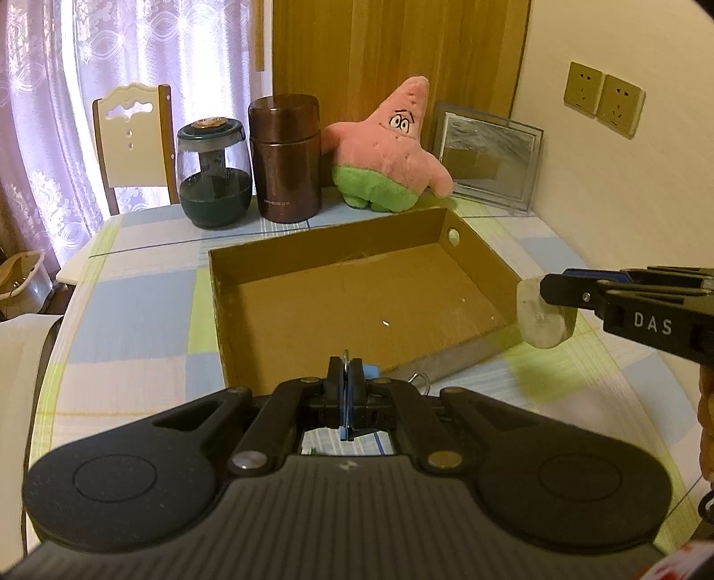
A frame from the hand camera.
Q: is the blue binder clip at [346, 412] more distant from the lens than the cardboard box at [286, 356]
Return a boolean.
A: false
Q: is the surface at [557, 124] more distant from the lens than the cream wall at [624, 188]
Return a boolean.
A: true
Q: is the cream chair at [131, 138] more distant from the lens than the surface at [413, 166]
Return a boolean.
A: true
Q: is the surface at [224, 330] more distant from the lens than the surface at [445, 250]
Return a boolean.
A: false
Q: is the surface at [611, 307] more distant from the lens than the surface at [298, 132]
Return a boolean.
A: false
Q: Estimate the distance from the camera to the surface at [227, 60]. Reply in plain English.
A: In this image, the depth of the surface at [227, 60] is roughly 102.9 cm.
Q: Distance of the cardboard box at [286, 356] relative to the blue binder clip at [346, 412]? Reply in plain English.
A: The estimated distance from the cardboard box at [286, 356] to the blue binder clip at [346, 412] is 25.2 cm.
Q: how far apart the cream wall at [624, 188] and the surface at [445, 250]
Reply in plain English.
A: The direct distance between the cream wall at [624, 188] and the surface at [445, 250] works out to 33.2 cm.
